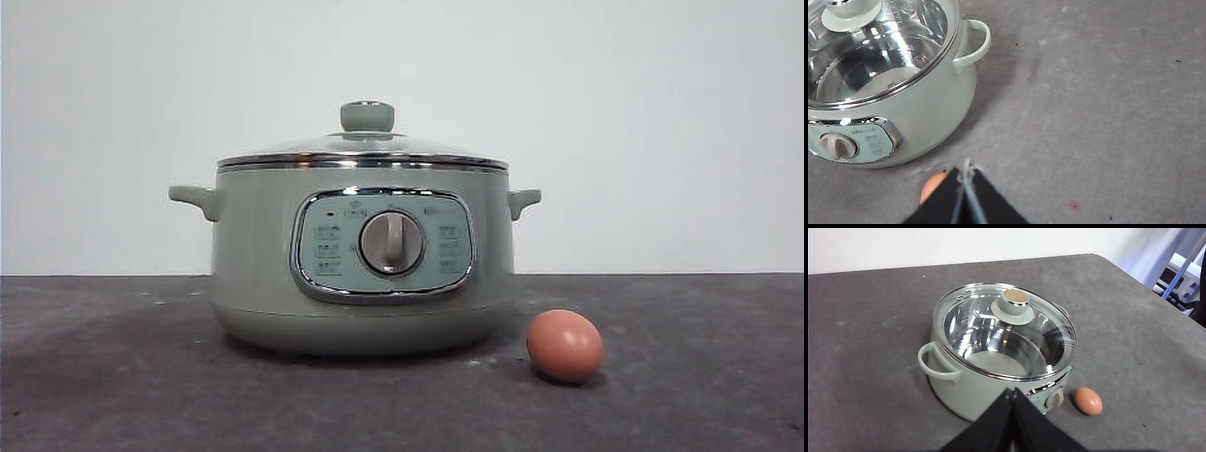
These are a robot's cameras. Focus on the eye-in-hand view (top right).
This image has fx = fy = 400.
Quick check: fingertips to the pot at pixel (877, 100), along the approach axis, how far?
The pot at pixel (877, 100): 25.6 centimetres.
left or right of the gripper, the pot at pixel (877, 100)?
Looks like left.
